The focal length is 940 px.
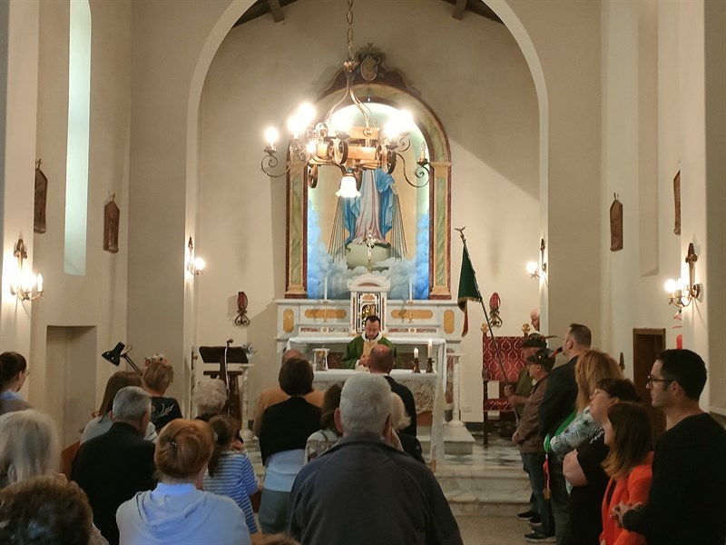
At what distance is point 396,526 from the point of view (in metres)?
2.96

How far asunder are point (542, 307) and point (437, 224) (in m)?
3.30

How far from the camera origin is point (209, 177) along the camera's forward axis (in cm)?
1412

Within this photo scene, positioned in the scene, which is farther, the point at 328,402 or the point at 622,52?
the point at 622,52

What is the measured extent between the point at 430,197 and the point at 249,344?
12.0 ft

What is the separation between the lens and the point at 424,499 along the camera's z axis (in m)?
3.03

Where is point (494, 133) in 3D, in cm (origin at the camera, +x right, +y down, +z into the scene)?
(198, -209, 1410)

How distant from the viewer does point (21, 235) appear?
7.19 m

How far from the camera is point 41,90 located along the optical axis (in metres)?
8.57

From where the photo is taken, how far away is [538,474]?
7543 millimetres

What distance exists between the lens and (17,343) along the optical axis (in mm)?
7121

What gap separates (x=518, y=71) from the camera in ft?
46.5

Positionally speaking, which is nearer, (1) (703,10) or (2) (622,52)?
(1) (703,10)

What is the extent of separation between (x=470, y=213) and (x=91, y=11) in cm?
642

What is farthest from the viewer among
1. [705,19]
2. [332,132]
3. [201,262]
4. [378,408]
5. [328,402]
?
[201,262]

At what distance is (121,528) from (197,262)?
954 centimetres

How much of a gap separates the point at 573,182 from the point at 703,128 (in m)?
4.25

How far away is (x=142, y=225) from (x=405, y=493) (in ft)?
28.0

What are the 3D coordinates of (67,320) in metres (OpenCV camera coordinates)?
(-2.91, 0.47, 9.21)

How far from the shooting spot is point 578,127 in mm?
10773

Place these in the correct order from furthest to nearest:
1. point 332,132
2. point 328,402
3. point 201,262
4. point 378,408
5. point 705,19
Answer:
point 201,262, point 332,132, point 705,19, point 328,402, point 378,408

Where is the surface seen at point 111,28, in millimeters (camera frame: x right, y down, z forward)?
(-2796, -2705, 10383)
